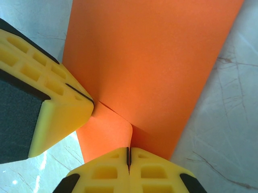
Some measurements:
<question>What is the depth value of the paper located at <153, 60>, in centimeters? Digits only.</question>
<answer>8.0</answer>
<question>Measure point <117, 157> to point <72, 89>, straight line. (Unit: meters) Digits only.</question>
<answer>0.045</answer>
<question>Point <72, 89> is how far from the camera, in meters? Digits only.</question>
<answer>0.090</answer>
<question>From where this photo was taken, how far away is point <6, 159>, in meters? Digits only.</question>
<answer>0.072</answer>
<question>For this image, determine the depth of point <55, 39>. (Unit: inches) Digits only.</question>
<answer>4.6</answer>
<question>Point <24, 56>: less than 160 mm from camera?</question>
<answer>yes</answer>
